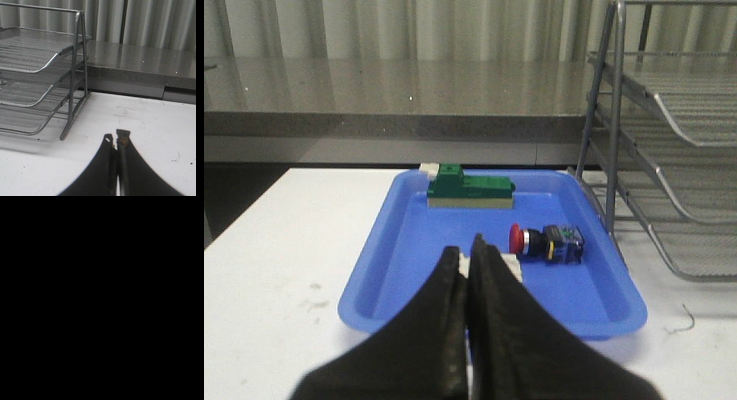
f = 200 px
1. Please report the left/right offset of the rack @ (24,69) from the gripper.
left: 16.5 cm
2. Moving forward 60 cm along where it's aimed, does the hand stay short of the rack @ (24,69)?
no
